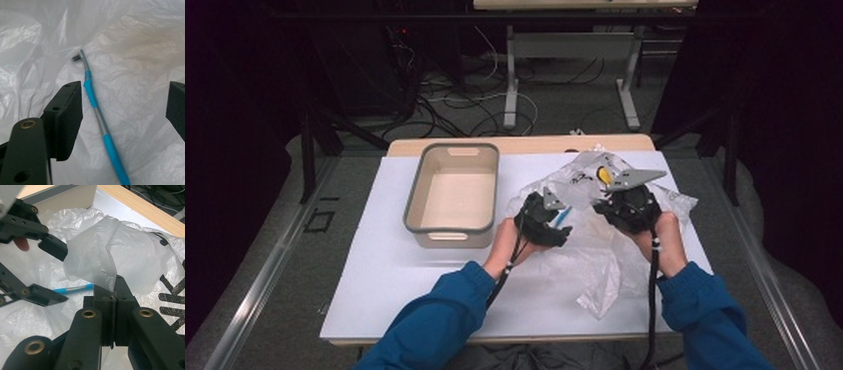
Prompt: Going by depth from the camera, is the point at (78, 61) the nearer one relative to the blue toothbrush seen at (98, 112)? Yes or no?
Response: No.

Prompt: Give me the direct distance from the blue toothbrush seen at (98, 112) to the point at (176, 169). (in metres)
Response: 0.091 metres.

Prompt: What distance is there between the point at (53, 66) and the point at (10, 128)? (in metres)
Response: 0.091 metres.

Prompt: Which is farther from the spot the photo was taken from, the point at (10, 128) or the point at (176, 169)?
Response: The point at (10, 128).

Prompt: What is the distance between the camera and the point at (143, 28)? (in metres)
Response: 0.239 metres.

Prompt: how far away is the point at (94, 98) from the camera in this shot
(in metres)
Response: 0.185 metres.

